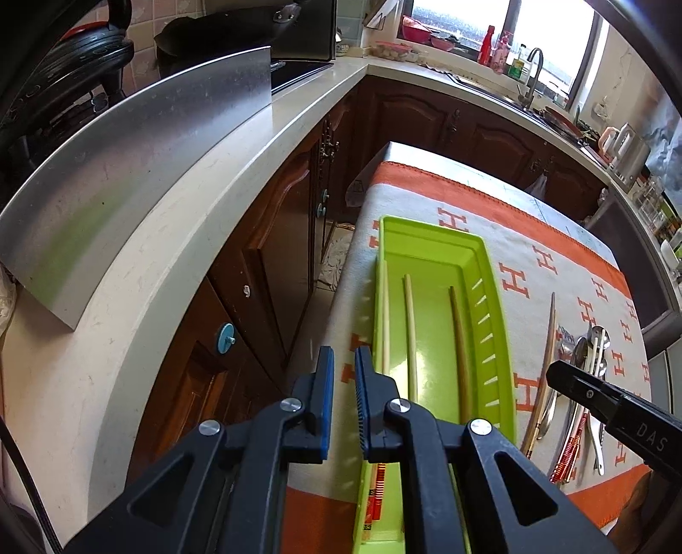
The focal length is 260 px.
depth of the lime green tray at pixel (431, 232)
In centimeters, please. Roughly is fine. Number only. 25
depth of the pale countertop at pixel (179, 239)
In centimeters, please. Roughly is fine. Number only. 14
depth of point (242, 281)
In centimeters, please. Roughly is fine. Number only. 30
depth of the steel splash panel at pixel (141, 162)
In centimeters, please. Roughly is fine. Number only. 13
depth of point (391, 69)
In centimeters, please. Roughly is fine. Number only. 60
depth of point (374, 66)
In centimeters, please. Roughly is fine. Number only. 60
